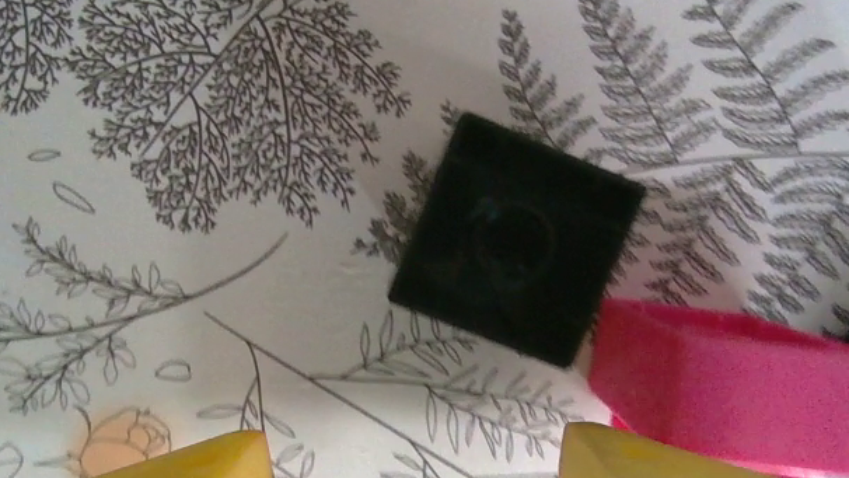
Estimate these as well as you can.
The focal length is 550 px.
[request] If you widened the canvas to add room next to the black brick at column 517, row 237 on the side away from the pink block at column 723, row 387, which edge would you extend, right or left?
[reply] left
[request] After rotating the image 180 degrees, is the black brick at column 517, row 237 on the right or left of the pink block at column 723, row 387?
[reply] right
